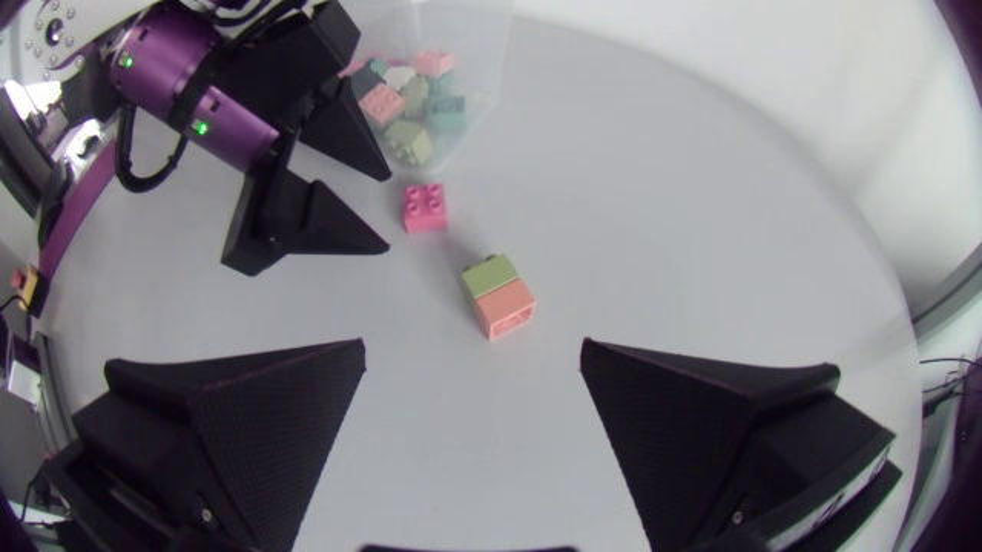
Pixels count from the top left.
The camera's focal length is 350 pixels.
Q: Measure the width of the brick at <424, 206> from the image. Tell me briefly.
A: 1.2 in wide.
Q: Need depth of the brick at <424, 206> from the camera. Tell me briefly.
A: About 10.0 in from the camera.
